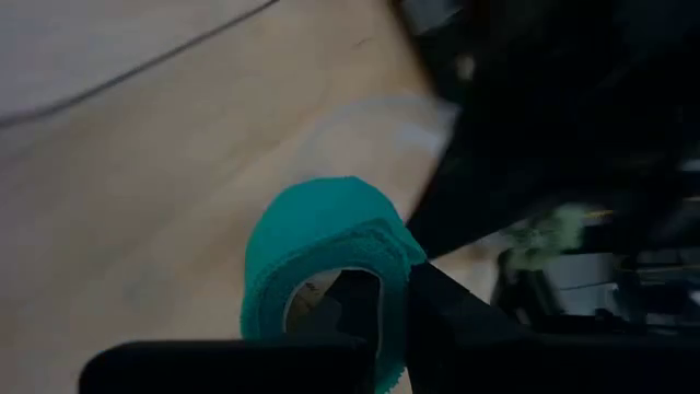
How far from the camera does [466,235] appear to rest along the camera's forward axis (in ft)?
0.452

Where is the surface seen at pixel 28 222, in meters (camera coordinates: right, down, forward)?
(-0.170, 0.012, 0.184)

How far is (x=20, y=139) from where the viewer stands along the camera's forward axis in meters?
0.187

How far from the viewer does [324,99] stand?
0.362 meters

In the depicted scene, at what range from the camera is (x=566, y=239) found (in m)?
0.449

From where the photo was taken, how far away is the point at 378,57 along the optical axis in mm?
446

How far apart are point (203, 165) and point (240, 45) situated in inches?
4.52

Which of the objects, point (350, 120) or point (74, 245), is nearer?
point (74, 245)

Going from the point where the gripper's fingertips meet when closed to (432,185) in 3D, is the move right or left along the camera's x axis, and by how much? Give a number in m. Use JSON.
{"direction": "right", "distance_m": 0.022}

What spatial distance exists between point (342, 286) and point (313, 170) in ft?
0.870

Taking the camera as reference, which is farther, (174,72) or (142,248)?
(174,72)

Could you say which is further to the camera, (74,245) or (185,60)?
(185,60)

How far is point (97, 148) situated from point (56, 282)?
80 millimetres

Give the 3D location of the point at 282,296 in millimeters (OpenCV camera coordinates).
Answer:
(-17, 24, 87)

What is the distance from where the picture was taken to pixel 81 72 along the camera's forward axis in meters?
0.212

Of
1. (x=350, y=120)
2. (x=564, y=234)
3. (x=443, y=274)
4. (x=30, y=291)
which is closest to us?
(x=443, y=274)

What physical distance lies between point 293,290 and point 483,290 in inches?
20.41

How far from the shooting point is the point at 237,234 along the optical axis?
0.268 m

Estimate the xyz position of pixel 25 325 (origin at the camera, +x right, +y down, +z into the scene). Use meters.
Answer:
(-0.164, 0.063, 0.177)

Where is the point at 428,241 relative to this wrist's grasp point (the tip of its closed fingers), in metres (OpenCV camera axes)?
(0.020, -0.003, 0.031)

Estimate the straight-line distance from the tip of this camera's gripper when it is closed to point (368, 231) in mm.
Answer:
25

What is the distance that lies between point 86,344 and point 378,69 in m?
0.392

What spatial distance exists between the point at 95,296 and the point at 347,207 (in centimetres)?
18.5

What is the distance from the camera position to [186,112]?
255 mm

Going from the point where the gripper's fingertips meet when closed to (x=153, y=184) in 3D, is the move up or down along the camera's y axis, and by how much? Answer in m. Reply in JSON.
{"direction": "up", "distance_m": 0.029}

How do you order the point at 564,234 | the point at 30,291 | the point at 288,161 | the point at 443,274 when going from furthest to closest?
1. the point at 564,234
2. the point at 288,161
3. the point at 30,291
4. the point at 443,274

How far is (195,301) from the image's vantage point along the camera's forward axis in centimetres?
23.7
